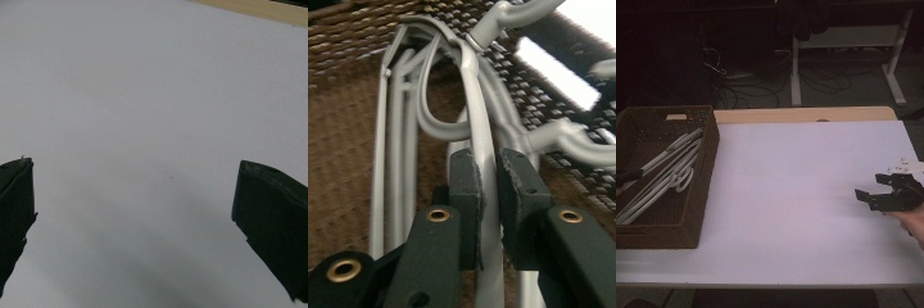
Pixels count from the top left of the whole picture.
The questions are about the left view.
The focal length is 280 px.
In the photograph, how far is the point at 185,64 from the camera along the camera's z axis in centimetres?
28.4

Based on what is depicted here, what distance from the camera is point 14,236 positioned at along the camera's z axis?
0.076 metres

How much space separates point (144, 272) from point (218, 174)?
0.086m

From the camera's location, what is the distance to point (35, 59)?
283 mm

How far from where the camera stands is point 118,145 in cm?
21.7

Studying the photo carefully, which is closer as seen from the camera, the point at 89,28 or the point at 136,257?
the point at 136,257

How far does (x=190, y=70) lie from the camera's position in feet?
0.915

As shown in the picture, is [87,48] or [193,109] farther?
[87,48]

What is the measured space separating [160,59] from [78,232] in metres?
0.194

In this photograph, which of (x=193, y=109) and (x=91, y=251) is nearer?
(x=91, y=251)

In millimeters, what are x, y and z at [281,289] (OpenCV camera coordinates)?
(66, 72, 161)

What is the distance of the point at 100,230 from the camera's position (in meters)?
0.173

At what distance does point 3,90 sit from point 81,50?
0.312 ft

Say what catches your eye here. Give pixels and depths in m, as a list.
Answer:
- bare white tabletop (124,82): 0.263 m

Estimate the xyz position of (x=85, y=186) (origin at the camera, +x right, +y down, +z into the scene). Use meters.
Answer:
(-0.048, 0.023, 0.192)

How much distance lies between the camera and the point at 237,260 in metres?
0.168

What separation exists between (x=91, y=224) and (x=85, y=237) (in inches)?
0.40

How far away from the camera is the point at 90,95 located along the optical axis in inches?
9.88
